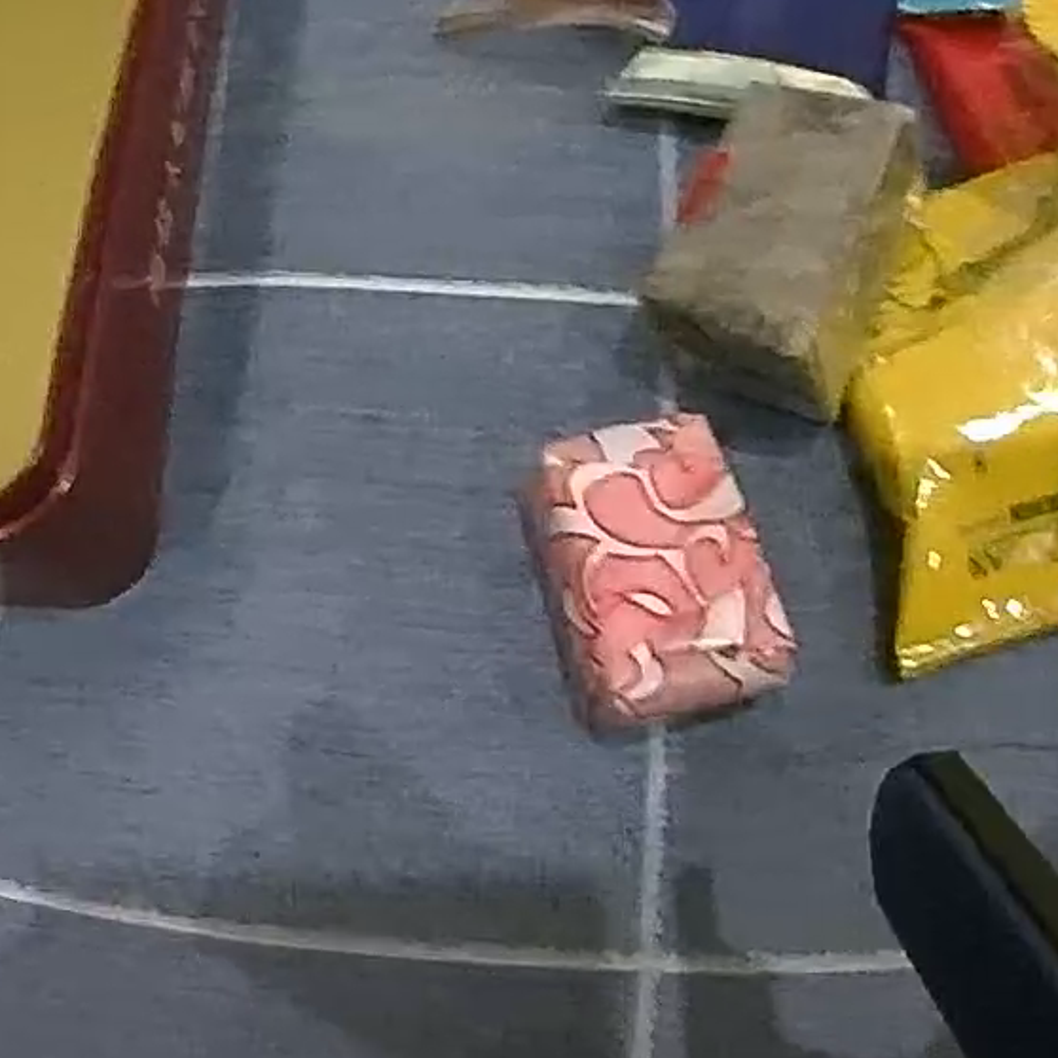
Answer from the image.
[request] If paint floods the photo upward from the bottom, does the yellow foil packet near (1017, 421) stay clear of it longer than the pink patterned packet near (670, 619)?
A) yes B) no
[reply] A
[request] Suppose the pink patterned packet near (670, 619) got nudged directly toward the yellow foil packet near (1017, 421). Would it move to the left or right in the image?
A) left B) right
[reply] B
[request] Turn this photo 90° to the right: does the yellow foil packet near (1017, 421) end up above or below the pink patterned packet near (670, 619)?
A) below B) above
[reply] A
